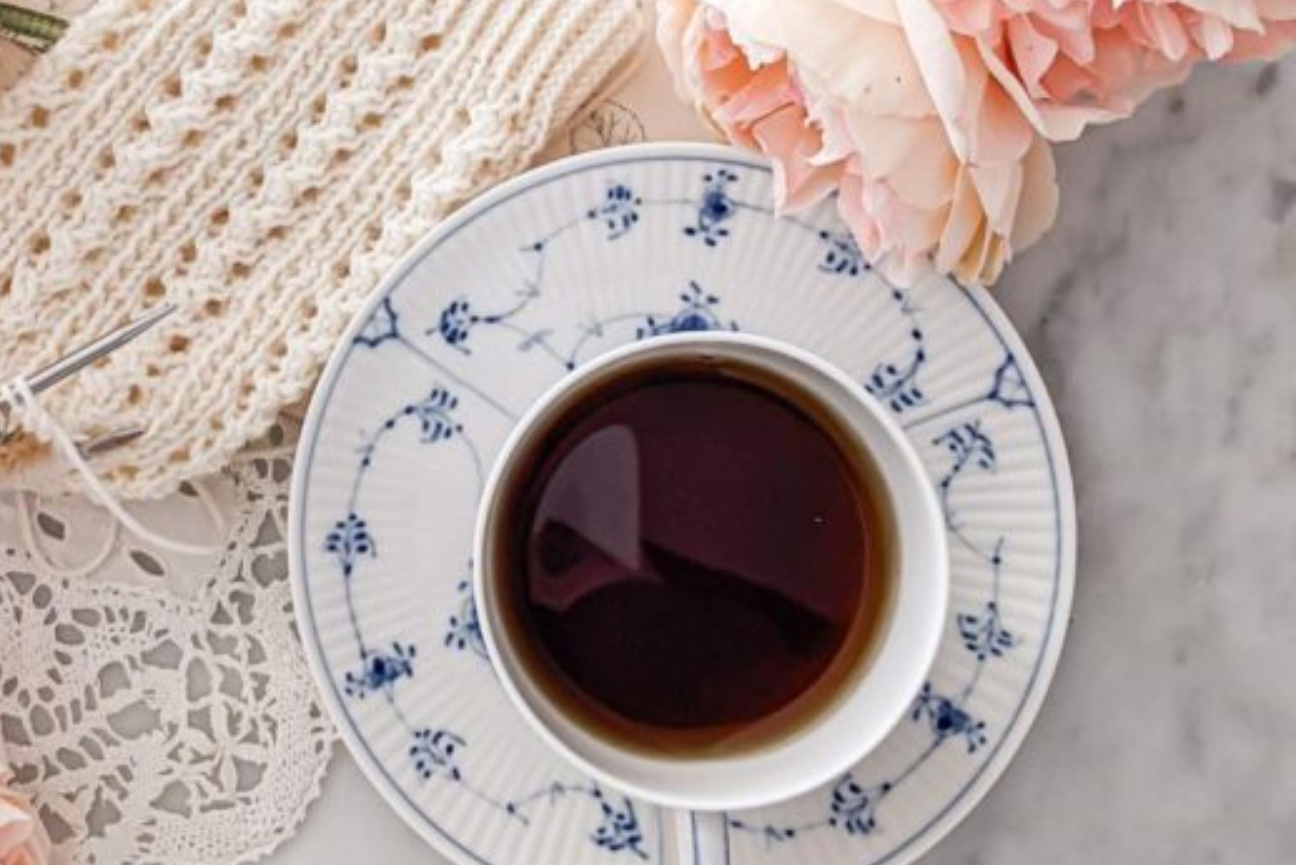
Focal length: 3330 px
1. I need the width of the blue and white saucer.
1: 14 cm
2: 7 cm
1
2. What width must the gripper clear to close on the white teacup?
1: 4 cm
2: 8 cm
2
